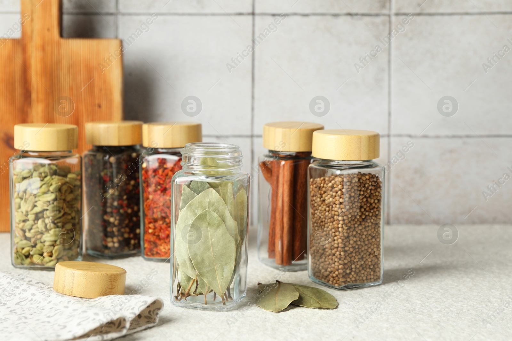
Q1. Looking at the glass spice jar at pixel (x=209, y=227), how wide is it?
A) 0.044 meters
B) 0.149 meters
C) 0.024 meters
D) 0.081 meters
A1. A)

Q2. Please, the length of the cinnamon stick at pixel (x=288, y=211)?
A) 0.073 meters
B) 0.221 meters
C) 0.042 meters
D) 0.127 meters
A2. A)

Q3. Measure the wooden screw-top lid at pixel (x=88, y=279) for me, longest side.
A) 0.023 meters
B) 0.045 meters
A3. B)

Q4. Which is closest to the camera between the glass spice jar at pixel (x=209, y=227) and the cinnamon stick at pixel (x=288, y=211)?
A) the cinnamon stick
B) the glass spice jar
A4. B)

